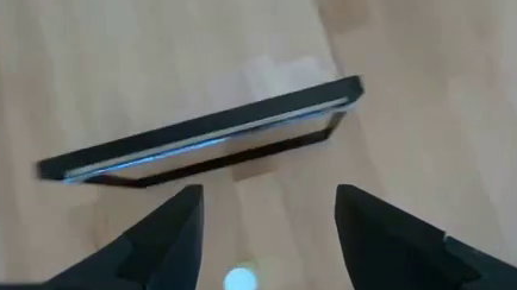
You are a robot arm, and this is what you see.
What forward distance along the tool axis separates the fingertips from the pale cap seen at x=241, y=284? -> about 6.5 in
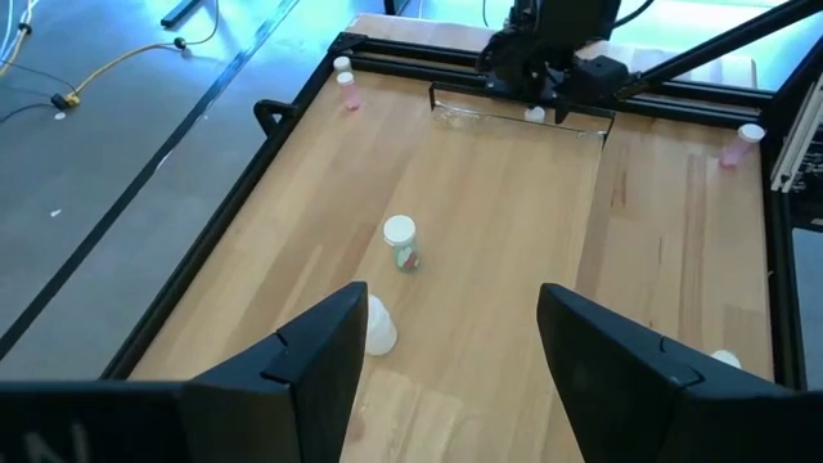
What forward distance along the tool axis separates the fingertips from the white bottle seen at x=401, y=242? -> about 8.7 in
